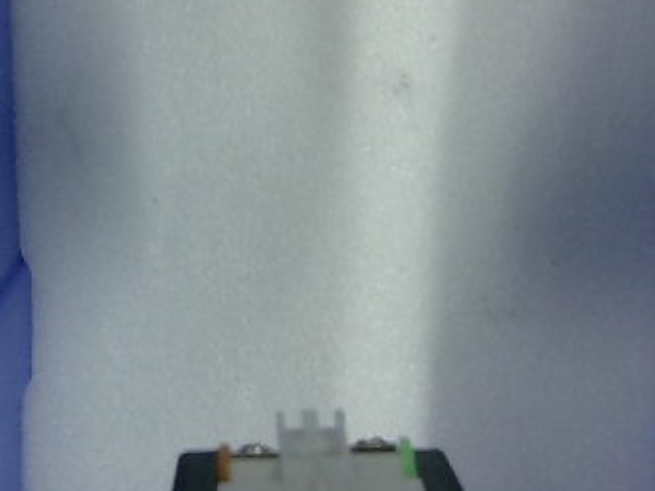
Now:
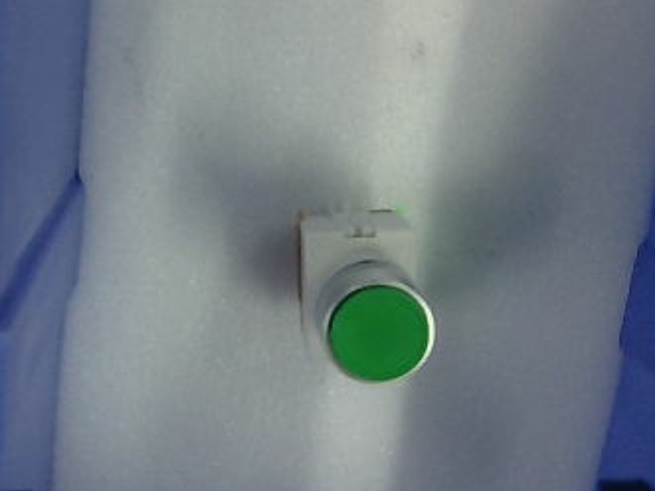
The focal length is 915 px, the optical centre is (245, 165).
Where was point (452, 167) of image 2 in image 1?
[455, 217]
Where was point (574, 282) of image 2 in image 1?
[616, 340]
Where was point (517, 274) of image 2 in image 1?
[546, 335]
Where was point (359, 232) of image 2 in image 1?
moved
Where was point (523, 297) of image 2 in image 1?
[555, 362]
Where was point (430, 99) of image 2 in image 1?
[422, 140]
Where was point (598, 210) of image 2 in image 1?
[639, 255]
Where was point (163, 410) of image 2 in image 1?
out of view
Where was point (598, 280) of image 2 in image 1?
[646, 336]
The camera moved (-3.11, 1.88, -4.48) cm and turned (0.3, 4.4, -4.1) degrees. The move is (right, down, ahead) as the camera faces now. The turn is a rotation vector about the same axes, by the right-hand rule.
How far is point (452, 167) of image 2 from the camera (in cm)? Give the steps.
Match in image 1: (455, 217)
Lens distortion: small
Without the rotation = (455, 217) rotated by (-0.3, -4.4, 4.1) degrees = (378, 233)
Shift in x = 378 - 452 = -74 px
Pixels from centre = 378 - 245 = 133 px
Depth = (focal length × move right - pixels from centre × move ahead) / shift = (915 × (-3.11) - 133 × (-4.48)) / (-74) = (-2845.65 - (-595.84)) / (-74) = -2249.81 / (-74) = 30.4 cm
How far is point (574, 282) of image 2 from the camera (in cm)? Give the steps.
Match in image 1: (616, 340)
Lens distortion: small
Without the rotation = (616, 340) rotated by (-0.3, -4.4, 4.1) degrees = (524, 363)
Shift in y = 363 - 282 = 81 px
Pixels from centre = 363 - 165 = 198 px
Depth = (focal length × move down - pixels from centre × move ahead) / shift = (915 × 1.88 - 198 × (-4.48)) / 81 = (1720.2 - (-887.04)) / 81 = 2607.24 / 81 = 32.2 cm
